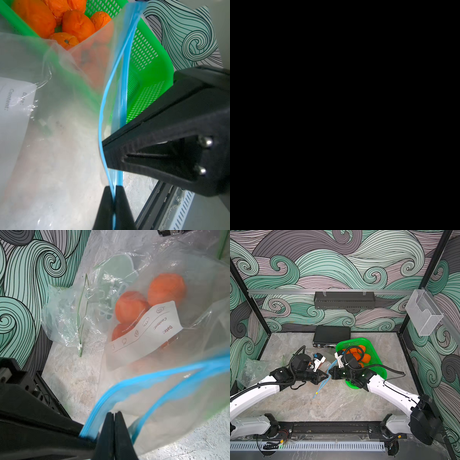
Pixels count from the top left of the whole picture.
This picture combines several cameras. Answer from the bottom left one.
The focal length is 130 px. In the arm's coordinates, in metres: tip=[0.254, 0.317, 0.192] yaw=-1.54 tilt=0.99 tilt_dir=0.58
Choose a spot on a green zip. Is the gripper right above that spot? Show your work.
Green zip: at (81, 314)
Where the gripper would land: (176, 404)
Gap right in the picture ≈ -0.282 m
Gap up in the picture ≈ 0.269 m
Picture right, in the arm's axes = (cos(yaw), sin(yaw)) = (cos(-1.54), sin(-1.54)) = (0.031, -1.000)
Picture up, in the arm's axes = (-sin(yaw), cos(yaw)) = (1.000, 0.031)
Move = gap right * picture right + gap up * picture up = -0.282 * (0.031, -1.000) + 0.269 * (1.000, 0.031) = (0.260, 0.290) m
New position = tip + move = (0.254, 0.317) + (0.260, 0.290) = (0.514, 0.607) m
Distance to move = sqrt(0.260^2 + 0.290^2) = 0.389 m
Lined up (within 0.02 m)? 0.389 >= 0.02, so no
